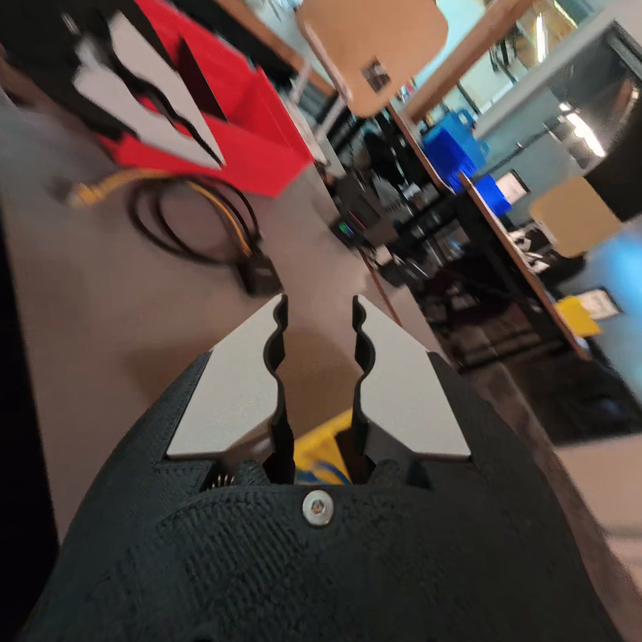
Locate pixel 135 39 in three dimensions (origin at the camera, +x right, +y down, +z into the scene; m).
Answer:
(-0.135, -0.205, 0.196)

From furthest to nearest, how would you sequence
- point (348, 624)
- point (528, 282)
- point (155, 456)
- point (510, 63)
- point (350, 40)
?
point (510, 63)
point (528, 282)
point (350, 40)
point (155, 456)
point (348, 624)

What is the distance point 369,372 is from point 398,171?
2894 mm

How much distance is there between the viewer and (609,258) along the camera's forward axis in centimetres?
281.3

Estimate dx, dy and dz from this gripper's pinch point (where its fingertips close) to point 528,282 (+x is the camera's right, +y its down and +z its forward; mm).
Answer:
(1159, -204, 1353)

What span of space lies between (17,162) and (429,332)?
0.772 meters

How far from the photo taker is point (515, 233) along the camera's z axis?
179.3cm

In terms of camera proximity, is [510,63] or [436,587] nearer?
[436,587]

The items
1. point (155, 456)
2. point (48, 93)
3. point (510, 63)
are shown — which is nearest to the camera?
point (155, 456)

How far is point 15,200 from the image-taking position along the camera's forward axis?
0.240 metres

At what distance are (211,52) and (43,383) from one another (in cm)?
52.8

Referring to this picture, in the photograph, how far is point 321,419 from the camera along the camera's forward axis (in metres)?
0.356

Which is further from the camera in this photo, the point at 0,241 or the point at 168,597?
the point at 0,241

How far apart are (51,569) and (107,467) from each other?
19.9cm

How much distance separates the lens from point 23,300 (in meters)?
0.214

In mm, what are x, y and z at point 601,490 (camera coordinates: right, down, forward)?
(3143, 1904, 3023)

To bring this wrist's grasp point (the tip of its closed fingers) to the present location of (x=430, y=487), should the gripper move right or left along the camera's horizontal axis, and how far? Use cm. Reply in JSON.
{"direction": "right", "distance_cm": 2.4}

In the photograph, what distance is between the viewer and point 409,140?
1.770 meters

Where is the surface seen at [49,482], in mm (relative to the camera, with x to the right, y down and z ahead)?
(-182, 108, 180)

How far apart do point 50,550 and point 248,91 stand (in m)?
0.668

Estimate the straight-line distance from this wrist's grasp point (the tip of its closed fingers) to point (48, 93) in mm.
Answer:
233

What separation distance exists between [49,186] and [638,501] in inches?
192.82

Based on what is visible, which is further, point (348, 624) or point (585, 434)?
point (585, 434)

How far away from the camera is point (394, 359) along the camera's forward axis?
9.1 centimetres

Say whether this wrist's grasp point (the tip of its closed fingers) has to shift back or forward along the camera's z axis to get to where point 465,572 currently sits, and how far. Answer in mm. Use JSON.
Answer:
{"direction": "back", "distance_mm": 111}

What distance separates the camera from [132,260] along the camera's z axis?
28.5 cm

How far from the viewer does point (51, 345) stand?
0.213 m
